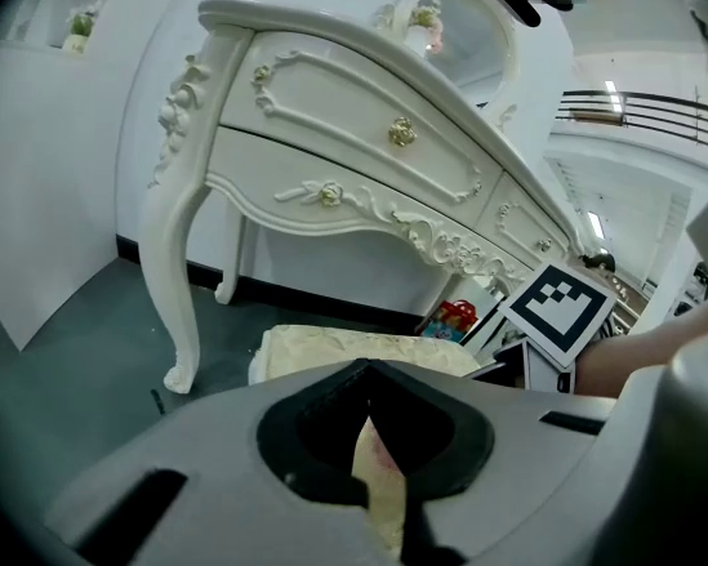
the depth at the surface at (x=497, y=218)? The depth is 28.7 cm.
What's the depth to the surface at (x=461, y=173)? About 23.2 cm from the camera.
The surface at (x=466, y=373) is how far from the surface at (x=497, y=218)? It's about 27.2 cm.
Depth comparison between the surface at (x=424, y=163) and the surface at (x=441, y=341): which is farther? The surface at (x=441, y=341) is further away.
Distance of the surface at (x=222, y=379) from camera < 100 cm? Yes.
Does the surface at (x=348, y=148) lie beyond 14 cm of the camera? Yes.
